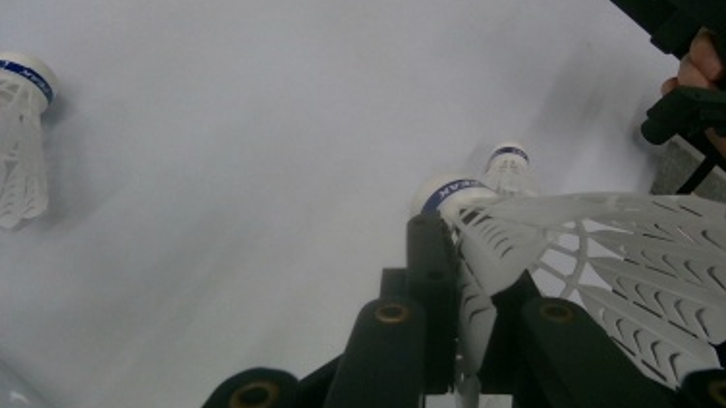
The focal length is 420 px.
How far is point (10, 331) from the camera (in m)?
0.176
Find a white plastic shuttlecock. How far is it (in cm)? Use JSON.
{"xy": [26, 76], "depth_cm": 19.2}
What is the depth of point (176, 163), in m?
0.224
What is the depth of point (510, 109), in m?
0.322
